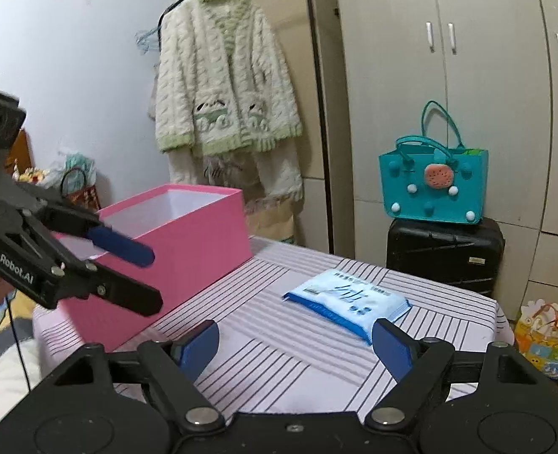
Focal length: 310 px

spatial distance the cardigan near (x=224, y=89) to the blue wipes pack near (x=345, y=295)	94 cm
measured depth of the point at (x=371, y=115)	100 cm
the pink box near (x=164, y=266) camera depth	36 cm
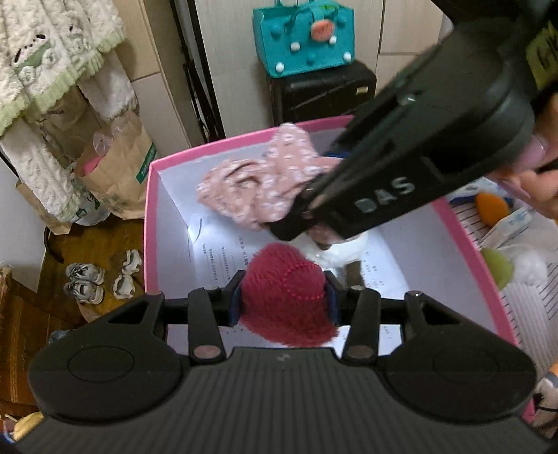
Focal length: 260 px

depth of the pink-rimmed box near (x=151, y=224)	16 cm
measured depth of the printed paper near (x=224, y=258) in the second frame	26 cm
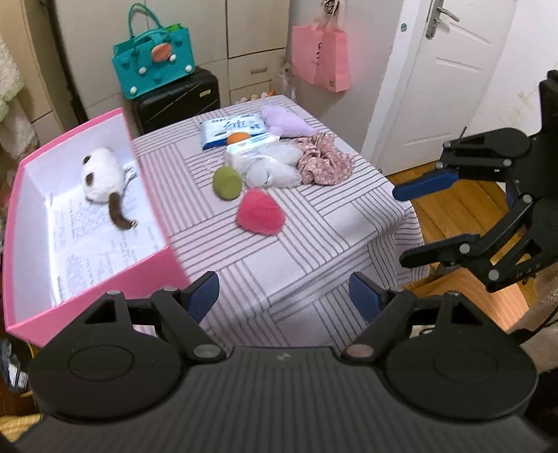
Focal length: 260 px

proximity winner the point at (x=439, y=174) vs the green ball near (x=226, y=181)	the point at (x=439, y=174)
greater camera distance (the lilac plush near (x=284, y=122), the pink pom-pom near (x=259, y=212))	the lilac plush
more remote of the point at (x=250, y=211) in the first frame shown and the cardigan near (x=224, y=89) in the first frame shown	the point at (x=250, y=211) in the first frame shown
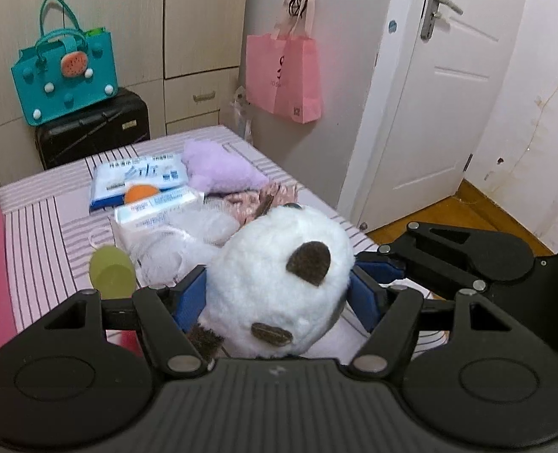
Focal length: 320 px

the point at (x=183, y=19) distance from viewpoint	91 cm
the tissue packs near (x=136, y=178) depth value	33 cm
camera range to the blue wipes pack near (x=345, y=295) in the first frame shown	34 cm
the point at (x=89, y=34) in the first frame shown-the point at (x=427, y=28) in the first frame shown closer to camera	the point at (x=427, y=28) in the first frame shown
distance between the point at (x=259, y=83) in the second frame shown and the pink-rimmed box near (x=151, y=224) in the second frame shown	88 cm
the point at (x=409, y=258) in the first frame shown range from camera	85 cm
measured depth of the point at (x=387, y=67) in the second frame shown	95 cm
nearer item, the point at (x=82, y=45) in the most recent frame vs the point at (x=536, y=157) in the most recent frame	the point at (x=82, y=45) in the most recent frame
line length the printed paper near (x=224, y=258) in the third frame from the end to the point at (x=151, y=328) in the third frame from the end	19 cm
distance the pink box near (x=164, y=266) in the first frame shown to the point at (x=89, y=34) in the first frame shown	149 cm
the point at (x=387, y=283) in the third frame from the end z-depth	23 cm
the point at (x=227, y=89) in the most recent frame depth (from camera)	124 cm
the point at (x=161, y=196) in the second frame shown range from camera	20 cm
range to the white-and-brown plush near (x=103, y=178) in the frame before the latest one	31 cm
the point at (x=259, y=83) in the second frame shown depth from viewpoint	88 cm
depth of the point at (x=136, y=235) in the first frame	53 cm
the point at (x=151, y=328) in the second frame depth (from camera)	7 cm
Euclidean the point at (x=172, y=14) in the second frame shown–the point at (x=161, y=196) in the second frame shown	104 cm
